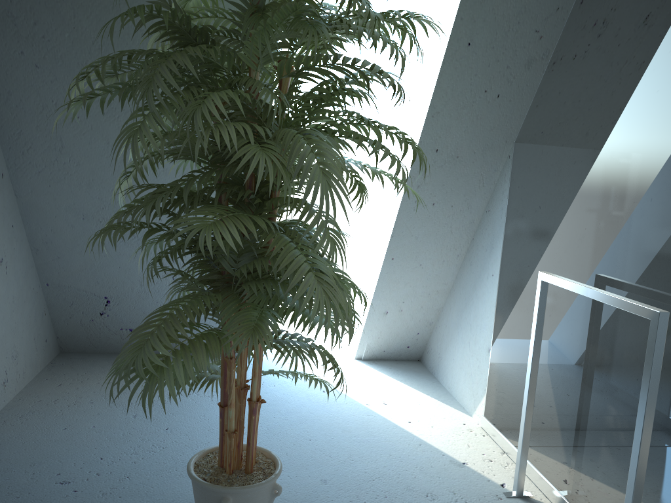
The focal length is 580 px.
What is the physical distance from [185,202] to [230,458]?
2.53 feet

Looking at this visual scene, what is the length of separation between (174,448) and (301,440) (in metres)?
0.53

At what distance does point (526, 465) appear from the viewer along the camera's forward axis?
2.18 m

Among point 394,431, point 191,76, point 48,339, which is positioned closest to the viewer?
point 191,76

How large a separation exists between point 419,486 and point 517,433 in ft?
1.73

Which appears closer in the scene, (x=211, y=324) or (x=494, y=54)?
(x=494, y=54)

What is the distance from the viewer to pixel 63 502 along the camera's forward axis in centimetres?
194

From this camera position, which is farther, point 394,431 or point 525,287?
point 394,431

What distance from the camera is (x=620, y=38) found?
75.7 inches

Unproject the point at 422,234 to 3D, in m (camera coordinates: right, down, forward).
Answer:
(0.45, -0.09, 3.01)

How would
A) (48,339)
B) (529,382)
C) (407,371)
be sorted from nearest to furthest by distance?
(529,382) → (48,339) → (407,371)

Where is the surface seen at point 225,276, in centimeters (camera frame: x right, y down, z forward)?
(-31, 7, 164)

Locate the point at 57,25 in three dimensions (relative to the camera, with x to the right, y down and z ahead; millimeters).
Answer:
(-1016, -825, 2123)

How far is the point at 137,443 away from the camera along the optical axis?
239 cm

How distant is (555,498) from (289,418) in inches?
47.3

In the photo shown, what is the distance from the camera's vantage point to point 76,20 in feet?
6.95

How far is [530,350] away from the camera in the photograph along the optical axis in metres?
2.14

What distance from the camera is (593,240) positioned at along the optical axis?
201 centimetres

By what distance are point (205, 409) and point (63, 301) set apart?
1.04 metres

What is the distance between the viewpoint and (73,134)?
244 centimetres

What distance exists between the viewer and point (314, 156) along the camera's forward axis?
1251mm

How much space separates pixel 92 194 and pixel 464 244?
186 cm

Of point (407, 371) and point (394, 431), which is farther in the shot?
point (407, 371)
